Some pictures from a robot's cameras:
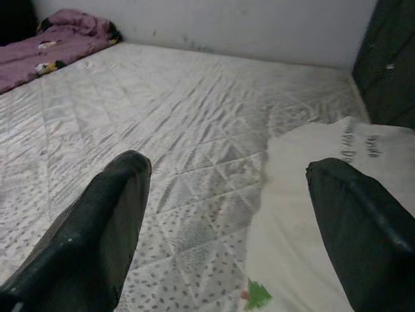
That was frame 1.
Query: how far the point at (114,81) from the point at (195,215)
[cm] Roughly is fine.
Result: Straight line: 76 cm.
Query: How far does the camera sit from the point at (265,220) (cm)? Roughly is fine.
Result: Close to 42 cm.
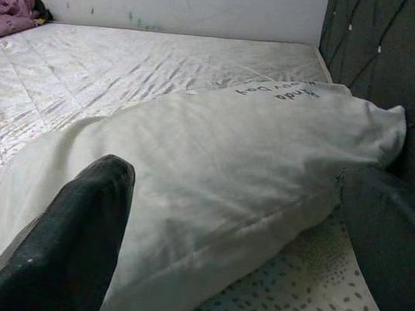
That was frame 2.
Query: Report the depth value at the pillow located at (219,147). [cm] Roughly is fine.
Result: 36 cm from the camera.
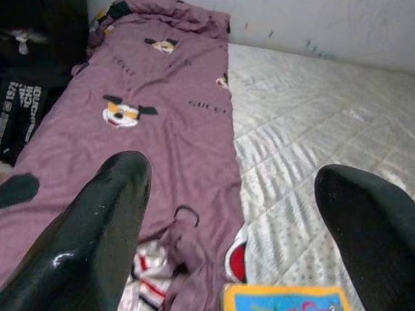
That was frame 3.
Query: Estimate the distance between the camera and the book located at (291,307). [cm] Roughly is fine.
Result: Its depth is about 39 cm.
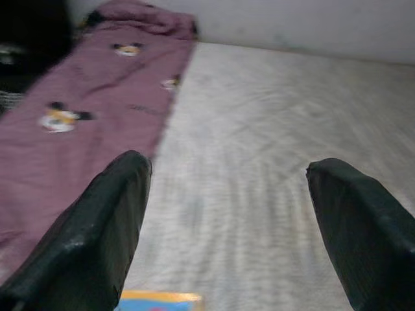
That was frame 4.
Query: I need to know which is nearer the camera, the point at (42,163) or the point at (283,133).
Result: The point at (42,163) is in front.
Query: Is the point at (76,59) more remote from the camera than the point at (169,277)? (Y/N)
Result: Y
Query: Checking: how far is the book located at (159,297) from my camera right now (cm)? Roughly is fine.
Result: Somewhere near 40 cm.
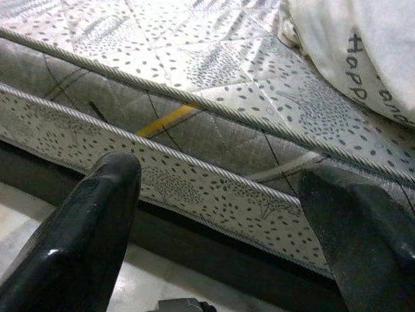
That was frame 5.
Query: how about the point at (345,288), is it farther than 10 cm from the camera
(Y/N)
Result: N
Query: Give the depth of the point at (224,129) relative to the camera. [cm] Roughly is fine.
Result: The depth is 31 cm.
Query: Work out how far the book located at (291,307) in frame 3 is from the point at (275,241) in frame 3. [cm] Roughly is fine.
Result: I'd say 11 cm.
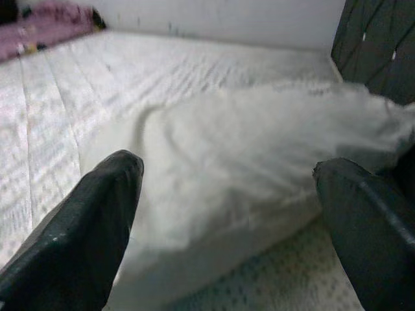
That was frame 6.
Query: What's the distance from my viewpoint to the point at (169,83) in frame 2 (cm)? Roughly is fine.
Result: 93 cm, roughly.
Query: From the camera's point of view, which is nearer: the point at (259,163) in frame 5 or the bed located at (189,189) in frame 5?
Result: The closer one is the point at (259,163) in frame 5.
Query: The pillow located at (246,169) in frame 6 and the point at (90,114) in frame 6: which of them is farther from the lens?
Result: It would be the point at (90,114) in frame 6.
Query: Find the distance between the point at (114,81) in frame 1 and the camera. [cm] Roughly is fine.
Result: I'd say 108 cm.
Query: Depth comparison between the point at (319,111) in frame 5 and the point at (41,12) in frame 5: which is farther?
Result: The point at (41,12) in frame 5 lies farther out.
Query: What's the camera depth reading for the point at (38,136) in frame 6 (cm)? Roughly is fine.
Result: Around 62 cm.
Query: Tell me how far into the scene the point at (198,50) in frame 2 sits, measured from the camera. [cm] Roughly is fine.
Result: Looks like 121 cm.
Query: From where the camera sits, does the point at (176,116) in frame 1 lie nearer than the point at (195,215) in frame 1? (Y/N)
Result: N
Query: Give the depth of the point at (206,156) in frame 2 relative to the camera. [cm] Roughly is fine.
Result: Somewhere near 34 cm.
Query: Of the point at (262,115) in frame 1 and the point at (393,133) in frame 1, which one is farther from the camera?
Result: The point at (262,115) in frame 1 sits farther back.
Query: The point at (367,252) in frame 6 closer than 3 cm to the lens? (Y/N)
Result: N
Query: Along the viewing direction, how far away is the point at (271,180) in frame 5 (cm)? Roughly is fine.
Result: Maybe 32 cm.
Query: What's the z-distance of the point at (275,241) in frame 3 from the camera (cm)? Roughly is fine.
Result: Depth: 48 cm.
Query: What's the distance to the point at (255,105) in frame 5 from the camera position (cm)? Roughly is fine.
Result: About 33 cm.
